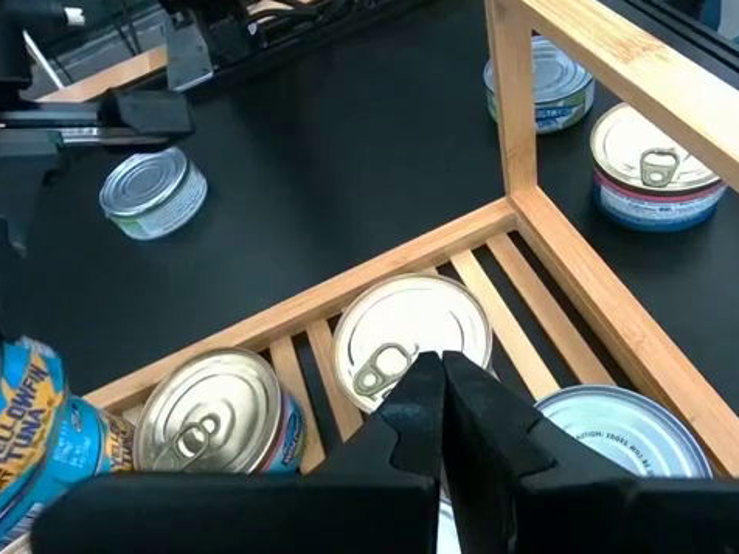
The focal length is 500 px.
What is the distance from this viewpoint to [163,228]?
43.7cm

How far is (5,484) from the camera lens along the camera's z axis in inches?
8.33

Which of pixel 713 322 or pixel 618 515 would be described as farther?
pixel 713 322

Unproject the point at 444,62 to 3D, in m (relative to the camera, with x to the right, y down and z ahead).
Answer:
(0.072, -0.203, 0.472)

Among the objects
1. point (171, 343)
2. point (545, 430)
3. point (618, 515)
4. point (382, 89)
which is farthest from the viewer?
point (382, 89)

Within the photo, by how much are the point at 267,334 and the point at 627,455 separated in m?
0.223

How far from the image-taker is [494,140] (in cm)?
39.4

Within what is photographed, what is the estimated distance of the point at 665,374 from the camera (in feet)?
0.771

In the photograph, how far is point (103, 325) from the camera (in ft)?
1.302

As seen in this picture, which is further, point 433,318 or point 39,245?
point 39,245

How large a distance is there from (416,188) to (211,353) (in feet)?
0.634

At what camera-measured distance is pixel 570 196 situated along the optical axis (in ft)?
1.120

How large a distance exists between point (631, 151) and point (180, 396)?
11.81 inches

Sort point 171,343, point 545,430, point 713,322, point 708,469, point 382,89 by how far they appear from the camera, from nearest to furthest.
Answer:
point 545,430, point 708,469, point 713,322, point 171,343, point 382,89

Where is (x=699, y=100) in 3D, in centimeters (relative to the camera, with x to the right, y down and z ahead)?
(9.4, -5.1, 13.8)

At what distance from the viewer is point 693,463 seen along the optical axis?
20.0 cm

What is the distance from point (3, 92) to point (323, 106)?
0.999ft

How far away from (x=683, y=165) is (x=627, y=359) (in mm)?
121

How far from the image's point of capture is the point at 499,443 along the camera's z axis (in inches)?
2.52

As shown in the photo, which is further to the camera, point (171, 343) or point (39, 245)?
point (39, 245)

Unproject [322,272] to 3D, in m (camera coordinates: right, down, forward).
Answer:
(-0.033, -0.003, 0.365)

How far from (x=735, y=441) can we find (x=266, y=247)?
1.047 feet

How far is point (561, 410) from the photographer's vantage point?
0.751ft
